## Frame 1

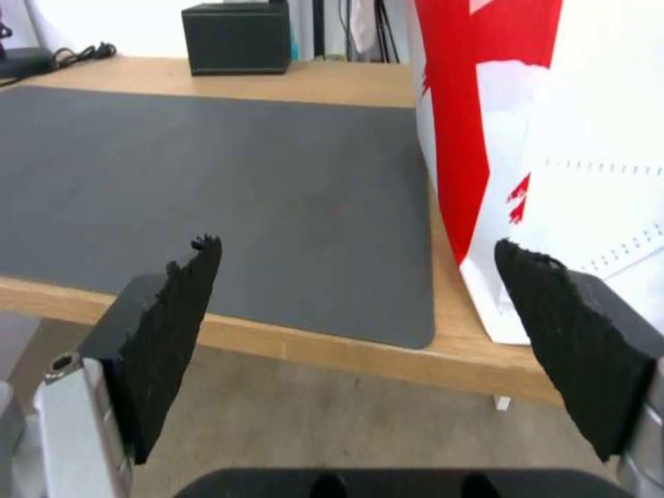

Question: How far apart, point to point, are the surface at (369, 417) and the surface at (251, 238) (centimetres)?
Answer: roughly 84.7 cm

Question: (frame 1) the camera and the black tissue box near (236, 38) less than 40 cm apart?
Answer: no

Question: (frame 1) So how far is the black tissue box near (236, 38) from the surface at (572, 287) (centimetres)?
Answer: roughly 73.6 cm

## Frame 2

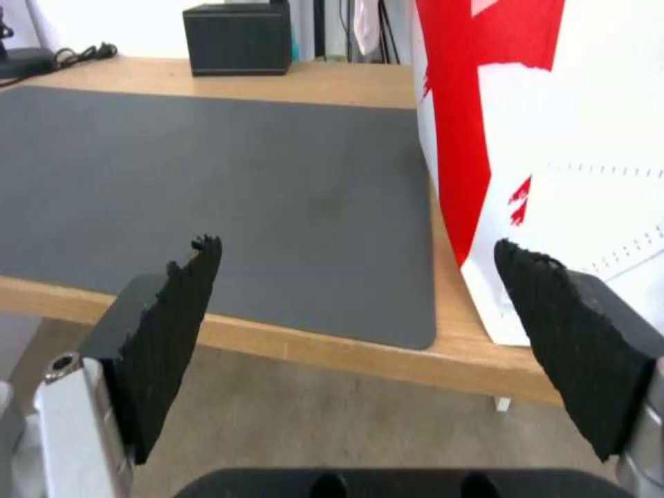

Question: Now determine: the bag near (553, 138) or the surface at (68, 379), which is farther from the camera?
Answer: the bag near (553, 138)

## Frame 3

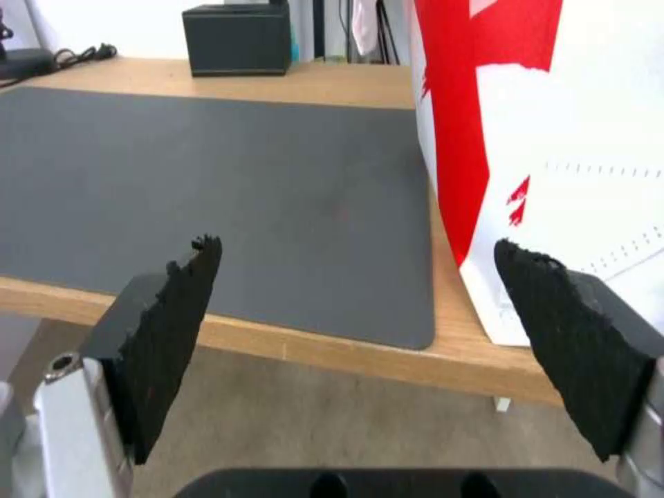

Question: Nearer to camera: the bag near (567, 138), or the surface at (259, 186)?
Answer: the bag near (567, 138)

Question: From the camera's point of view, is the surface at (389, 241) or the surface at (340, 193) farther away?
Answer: the surface at (340, 193)

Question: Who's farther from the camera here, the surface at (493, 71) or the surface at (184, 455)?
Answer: the surface at (184, 455)

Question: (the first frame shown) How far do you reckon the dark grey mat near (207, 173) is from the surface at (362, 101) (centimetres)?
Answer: roughly 31.2 cm

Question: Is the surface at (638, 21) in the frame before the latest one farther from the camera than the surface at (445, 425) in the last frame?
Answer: no

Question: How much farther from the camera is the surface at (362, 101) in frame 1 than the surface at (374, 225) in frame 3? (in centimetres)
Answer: 26.4 cm

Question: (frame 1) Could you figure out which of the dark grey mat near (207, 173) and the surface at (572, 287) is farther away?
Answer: the dark grey mat near (207, 173)

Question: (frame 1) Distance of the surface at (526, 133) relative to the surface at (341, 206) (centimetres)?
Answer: roughly 20.6 cm

